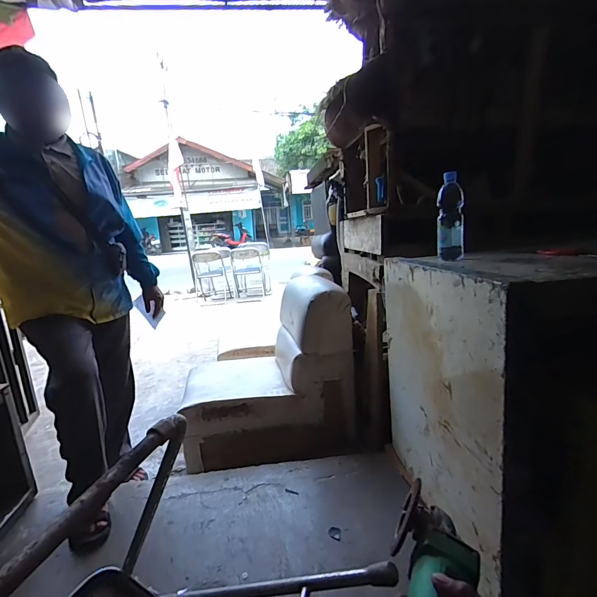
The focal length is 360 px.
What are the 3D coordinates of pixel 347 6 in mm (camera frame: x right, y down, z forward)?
(166, -995, 1216)

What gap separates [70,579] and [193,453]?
0.533 m

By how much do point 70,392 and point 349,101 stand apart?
129.1 centimetres

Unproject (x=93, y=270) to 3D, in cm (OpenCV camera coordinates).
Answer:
(-65.3, -8.9, 113.9)

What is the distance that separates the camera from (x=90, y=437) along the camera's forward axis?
1046 mm

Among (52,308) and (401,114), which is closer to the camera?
(52,308)

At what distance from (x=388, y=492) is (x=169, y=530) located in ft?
2.148

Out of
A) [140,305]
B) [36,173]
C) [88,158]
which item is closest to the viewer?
[36,173]

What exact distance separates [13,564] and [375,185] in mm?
1269

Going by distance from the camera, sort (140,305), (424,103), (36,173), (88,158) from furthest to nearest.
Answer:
(140,305), (424,103), (88,158), (36,173)

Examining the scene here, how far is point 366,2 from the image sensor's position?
45.32 inches

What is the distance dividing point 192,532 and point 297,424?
559mm

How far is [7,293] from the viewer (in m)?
1.046

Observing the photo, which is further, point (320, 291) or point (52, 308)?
point (320, 291)

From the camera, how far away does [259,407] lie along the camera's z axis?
143.2 cm

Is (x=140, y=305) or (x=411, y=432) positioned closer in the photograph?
(x=411, y=432)

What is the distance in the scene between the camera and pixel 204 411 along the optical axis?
1389 millimetres

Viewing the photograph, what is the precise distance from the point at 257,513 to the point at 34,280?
0.954 metres

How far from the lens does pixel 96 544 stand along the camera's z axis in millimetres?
981

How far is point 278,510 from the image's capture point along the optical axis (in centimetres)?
105.9

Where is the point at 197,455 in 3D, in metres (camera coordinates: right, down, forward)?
(-0.396, 0.615, 1.397)

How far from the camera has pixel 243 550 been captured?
3.088 feet

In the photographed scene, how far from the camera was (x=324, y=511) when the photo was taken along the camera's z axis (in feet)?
3.415
